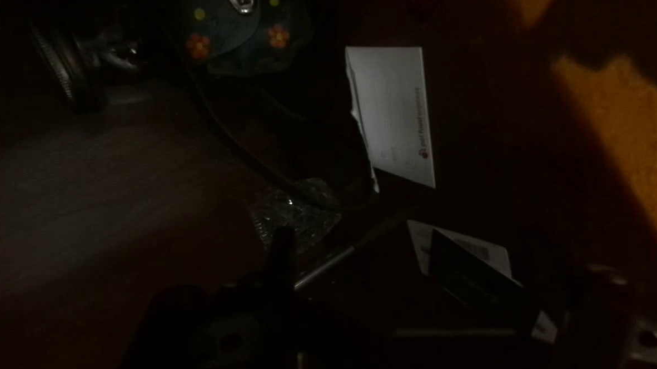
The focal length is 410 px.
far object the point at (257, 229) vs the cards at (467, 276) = point at (257, 229)
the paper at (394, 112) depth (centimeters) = 26.6
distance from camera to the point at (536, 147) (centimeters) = 19.7
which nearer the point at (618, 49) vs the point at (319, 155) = point at (618, 49)
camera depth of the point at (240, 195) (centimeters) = 40.7
